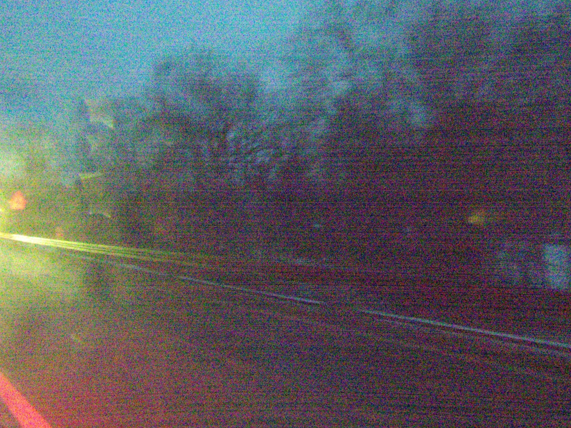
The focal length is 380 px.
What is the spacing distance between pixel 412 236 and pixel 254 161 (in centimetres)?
3400

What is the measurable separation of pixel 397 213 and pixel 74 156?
7119cm

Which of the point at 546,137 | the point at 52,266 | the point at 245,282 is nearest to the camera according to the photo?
the point at 52,266

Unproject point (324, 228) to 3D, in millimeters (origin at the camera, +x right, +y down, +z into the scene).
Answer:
(3339, 1193, 32988)

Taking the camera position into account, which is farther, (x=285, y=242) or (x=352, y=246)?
(x=285, y=242)

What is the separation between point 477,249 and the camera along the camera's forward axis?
98.6ft

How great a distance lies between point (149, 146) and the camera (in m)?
40.0

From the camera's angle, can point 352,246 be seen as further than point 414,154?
No

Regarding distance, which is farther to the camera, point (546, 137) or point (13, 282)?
point (546, 137)

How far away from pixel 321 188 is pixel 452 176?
16642mm

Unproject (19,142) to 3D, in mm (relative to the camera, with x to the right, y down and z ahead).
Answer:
(-52596, -13741, 74891)

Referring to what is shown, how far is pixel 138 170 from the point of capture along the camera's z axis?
51785 mm

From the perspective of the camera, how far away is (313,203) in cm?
3494

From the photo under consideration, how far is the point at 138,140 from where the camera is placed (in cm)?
4368

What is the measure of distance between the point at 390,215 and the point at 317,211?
33.5ft

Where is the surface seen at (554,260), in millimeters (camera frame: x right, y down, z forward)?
(13450, 2251, 19520)

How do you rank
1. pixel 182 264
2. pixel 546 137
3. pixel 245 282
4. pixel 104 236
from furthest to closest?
pixel 104 236 → pixel 546 137 → pixel 245 282 → pixel 182 264

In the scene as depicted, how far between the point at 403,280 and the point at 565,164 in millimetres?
15632

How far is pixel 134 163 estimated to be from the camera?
1714 inches

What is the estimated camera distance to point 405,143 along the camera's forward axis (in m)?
35.9

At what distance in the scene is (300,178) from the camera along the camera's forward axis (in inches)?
1566

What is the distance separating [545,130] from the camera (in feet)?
101

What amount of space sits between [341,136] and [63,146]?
218 ft
